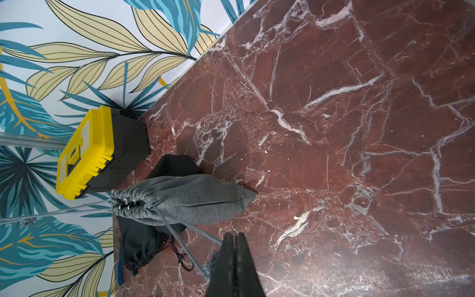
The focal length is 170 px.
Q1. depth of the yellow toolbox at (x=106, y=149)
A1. About 49.6 centimeters.

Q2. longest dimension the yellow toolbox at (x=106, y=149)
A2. 35.3 centimeters end to end.

